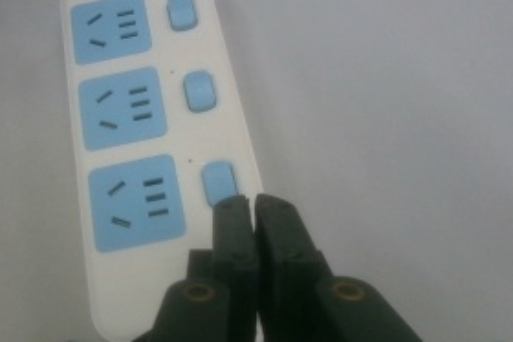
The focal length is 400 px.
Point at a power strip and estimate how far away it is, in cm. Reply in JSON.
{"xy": [165, 160], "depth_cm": 15.6}
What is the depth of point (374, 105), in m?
0.192
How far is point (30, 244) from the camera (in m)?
0.179
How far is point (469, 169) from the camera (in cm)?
18.0
